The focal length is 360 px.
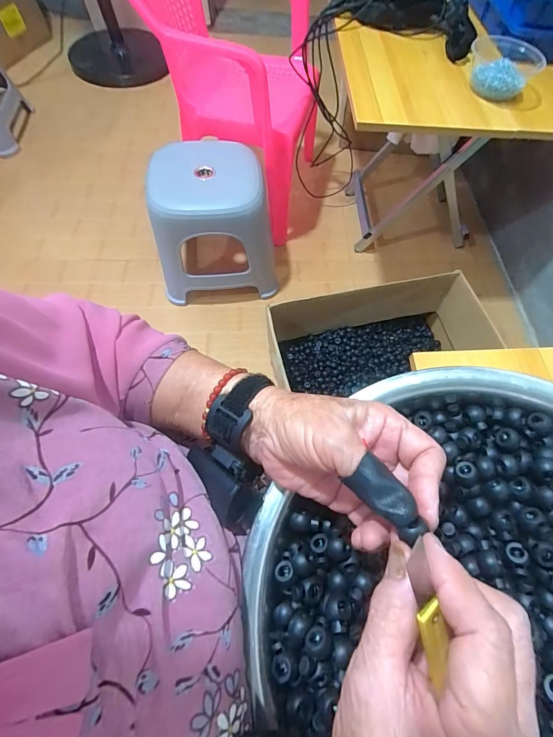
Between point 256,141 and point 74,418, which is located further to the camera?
point 256,141

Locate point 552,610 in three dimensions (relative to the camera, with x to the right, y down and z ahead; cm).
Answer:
(18.9, 16.1, 23.7)

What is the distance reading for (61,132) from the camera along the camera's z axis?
146.9 cm

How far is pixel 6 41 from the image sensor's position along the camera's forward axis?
1.482 metres

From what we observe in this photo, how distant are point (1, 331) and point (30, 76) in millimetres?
1920

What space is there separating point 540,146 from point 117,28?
1.788 metres

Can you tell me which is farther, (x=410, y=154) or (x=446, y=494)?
(x=410, y=154)

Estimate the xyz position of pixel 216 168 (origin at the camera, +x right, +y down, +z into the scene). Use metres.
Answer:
(-0.131, -0.476, 0.825)

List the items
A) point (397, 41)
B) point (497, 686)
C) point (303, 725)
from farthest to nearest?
point (397, 41)
point (303, 725)
point (497, 686)

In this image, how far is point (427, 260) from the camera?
1107mm

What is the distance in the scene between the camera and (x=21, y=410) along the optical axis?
0.227 metres

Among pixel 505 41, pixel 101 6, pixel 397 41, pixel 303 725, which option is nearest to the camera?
pixel 303 725

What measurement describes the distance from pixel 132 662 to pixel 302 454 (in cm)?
13.3

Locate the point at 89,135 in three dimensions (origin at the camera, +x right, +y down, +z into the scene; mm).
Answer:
(-734, -954, 1466)

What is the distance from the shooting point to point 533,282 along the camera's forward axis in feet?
3.180

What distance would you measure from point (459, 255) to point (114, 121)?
1.458 meters

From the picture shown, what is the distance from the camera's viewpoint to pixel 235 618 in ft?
0.787

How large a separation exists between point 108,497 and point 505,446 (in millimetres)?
278

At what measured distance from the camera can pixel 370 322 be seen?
893 millimetres

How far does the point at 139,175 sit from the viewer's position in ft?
4.037

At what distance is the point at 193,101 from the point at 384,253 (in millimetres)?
684

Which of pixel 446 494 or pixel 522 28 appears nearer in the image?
pixel 446 494

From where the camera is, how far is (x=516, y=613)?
0.164 m
